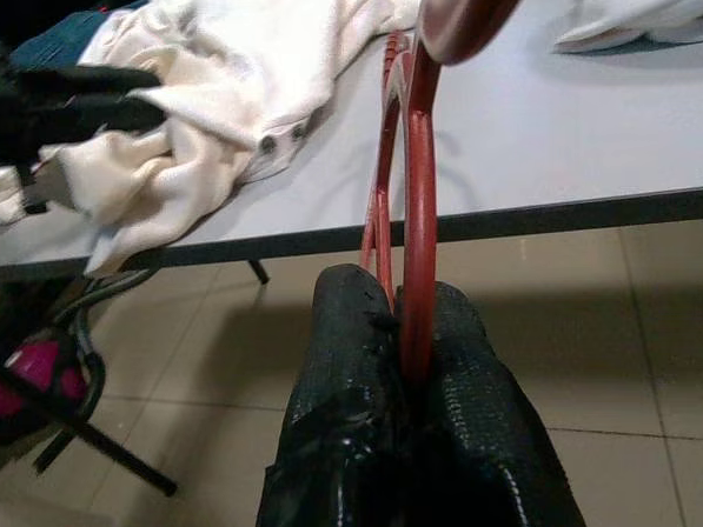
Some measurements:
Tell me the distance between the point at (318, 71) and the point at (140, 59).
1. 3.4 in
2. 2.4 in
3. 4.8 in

3

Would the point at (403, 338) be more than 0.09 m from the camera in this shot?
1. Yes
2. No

2

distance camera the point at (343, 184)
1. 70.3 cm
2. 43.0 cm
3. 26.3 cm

3

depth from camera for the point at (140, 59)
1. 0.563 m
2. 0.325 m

2

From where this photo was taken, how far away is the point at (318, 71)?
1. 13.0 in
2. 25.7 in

1

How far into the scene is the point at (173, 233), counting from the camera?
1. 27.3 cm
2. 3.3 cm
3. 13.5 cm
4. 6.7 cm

1

